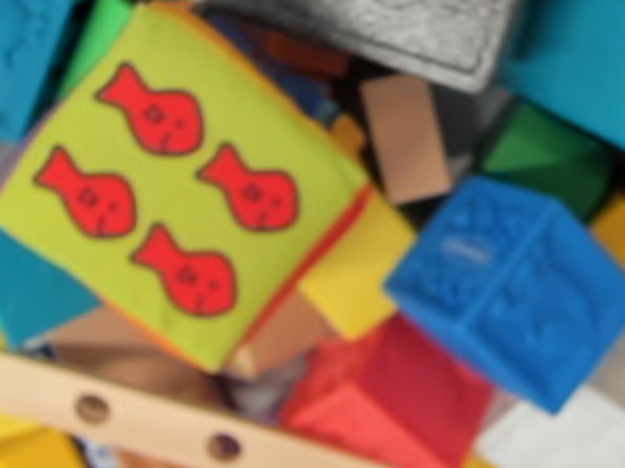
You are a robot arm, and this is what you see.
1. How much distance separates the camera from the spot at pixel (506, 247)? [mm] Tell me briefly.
About 335mm from the camera.
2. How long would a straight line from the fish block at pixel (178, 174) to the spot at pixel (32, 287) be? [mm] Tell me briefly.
About 119mm apart.
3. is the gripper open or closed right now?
can't tell, since no gripper fingers are clearly visible in the photo.
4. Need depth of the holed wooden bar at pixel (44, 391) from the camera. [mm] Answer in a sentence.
I'd estimate 404mm.
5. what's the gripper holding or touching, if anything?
the gripper isn't clearly in view, so i can't tell if it's holding or touching anything.
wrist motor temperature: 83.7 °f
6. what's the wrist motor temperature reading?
the wrist motor temperature is 83.7 °f.
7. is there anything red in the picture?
yes, there is
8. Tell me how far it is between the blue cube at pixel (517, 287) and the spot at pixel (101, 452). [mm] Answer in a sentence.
It's about 208mm.
